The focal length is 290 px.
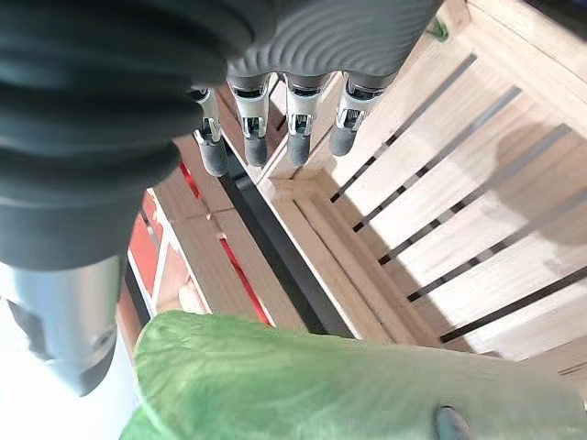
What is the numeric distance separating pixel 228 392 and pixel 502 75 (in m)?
0.515

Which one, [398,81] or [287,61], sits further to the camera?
[398,81]

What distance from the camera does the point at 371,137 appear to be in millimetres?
532

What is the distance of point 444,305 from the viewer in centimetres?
47.6

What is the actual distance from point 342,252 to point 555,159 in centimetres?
31.1

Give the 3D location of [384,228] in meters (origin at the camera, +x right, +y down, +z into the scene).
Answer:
(0.192, -0.009, 0.533)

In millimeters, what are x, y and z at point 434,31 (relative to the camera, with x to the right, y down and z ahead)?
(211, -275, 398)

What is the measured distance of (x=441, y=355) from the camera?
140 mm

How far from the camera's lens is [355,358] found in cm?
12.5

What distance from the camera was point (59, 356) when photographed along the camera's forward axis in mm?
63

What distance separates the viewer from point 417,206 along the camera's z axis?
494mm

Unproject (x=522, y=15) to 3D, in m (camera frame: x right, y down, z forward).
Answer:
(0.238, -0.215, 0.281)

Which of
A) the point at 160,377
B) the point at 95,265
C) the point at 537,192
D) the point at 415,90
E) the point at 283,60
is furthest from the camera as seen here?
the point at 415,90

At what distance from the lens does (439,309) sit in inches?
18.97

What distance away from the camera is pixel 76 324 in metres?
0.061

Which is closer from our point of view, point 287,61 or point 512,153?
point 287,61

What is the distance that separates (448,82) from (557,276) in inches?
12.35

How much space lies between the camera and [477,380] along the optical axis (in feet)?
0.439

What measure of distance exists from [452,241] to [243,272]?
1.095ft

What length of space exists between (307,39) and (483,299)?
1.624 feet

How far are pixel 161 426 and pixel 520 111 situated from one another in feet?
1.724

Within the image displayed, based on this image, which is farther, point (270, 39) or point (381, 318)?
point (381, 318)

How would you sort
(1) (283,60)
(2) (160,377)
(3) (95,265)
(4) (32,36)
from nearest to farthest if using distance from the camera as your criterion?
(4) (32,36), (3) (95,265), (1) (283,60), (2) (160,377)
